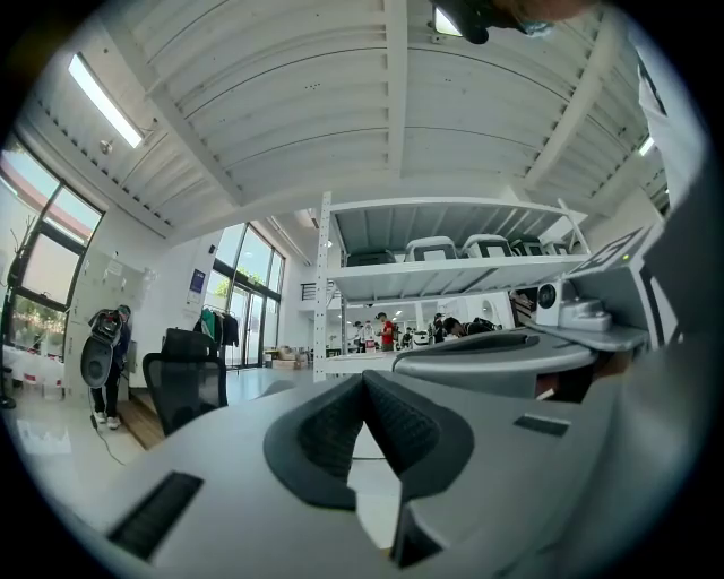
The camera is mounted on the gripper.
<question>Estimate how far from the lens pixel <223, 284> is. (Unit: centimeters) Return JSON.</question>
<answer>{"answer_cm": 357.8}</answer>
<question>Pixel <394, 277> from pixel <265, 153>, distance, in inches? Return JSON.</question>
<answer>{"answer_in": 71.6}</answer>
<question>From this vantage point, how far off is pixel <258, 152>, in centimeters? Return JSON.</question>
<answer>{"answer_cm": 132.3}</answer>
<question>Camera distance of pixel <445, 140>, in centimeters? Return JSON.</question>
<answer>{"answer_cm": 132.8}</answer>
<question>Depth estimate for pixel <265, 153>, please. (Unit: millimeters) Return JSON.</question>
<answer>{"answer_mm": 1354}</answer>
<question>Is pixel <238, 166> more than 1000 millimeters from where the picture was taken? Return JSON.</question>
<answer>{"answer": true}</answer>
